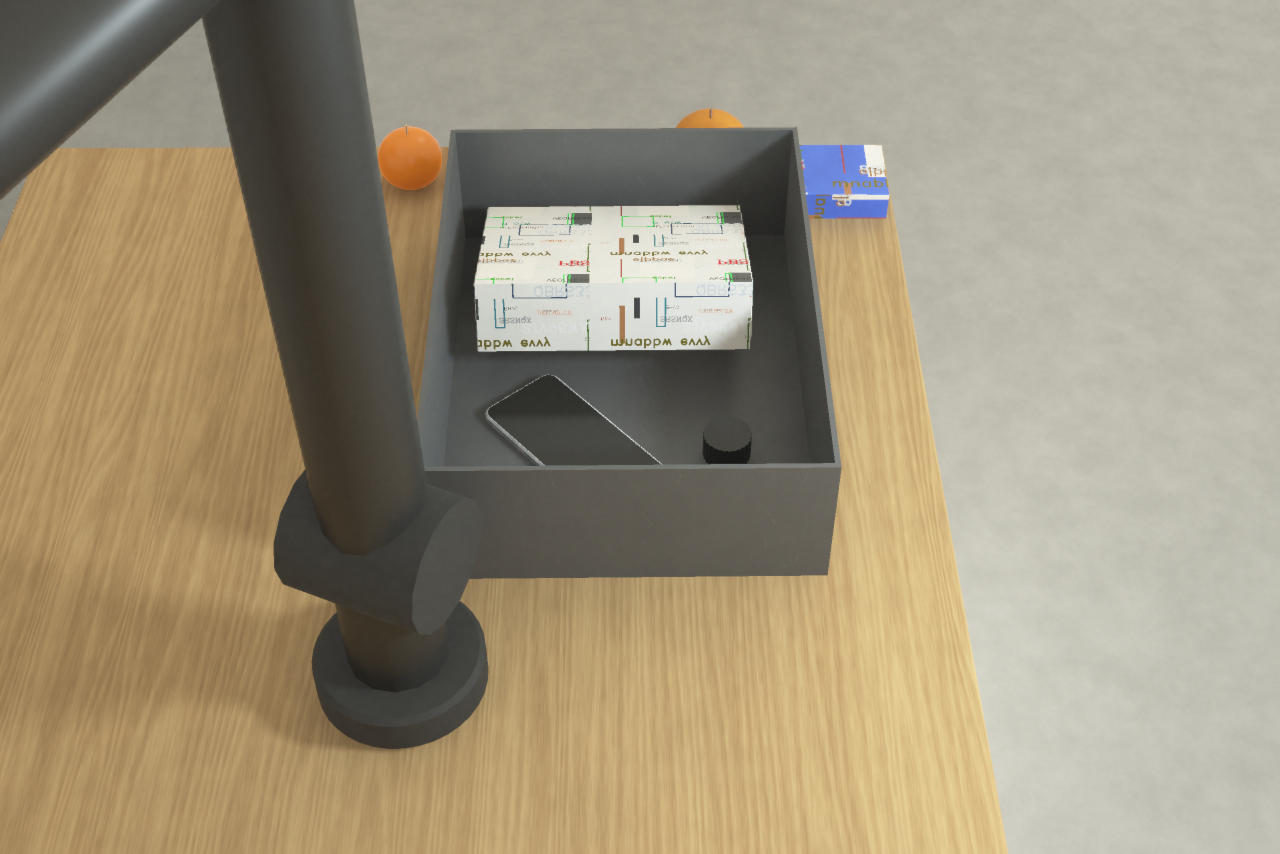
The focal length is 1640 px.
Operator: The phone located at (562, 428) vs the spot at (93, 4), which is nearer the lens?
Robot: It's the spot at (93, 4).
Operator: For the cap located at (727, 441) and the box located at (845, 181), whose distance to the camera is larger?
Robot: The box is further away.
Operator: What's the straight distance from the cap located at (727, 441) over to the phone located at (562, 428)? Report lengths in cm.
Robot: Approximately 14 centimeters.
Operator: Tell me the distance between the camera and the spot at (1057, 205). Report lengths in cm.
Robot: Maybe 286 centimeters.
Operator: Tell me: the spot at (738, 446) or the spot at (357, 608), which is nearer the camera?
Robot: The spot at (357, 608).
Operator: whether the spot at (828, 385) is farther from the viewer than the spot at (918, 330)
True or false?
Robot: False.
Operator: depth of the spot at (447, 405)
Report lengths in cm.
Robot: I'd say 134 centimeters.
